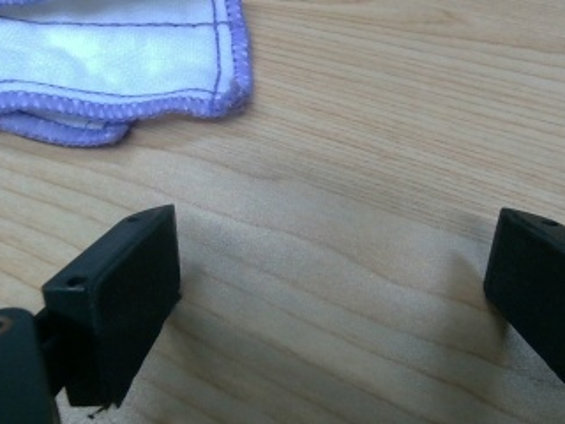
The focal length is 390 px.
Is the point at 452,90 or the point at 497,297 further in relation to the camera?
the point at 452,90

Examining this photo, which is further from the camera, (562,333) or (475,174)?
(475,174)

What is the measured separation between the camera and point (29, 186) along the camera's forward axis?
0.385 ft

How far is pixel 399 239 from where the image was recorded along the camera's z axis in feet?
0.345

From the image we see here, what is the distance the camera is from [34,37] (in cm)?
13.0

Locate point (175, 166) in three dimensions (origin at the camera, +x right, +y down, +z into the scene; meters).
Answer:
(-0.033, -0.014, 0.119)

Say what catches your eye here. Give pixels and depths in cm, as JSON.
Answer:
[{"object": "folded hem", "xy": [140, 106], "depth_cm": 12.2}]

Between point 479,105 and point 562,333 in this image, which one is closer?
point 562,333

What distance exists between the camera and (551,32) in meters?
0.143

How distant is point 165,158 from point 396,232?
7.3 centimetres

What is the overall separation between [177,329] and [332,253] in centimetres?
4.4

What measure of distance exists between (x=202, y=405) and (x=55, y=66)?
0.111 meters

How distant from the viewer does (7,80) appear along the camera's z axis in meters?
0.119

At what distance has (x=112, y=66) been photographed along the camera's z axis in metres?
0.128

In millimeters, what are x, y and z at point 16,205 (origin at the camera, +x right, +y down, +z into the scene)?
(-78, -2, 114)

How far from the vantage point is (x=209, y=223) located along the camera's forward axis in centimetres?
11.0

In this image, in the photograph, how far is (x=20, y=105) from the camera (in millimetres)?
117

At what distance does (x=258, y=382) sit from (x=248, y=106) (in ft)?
0.279
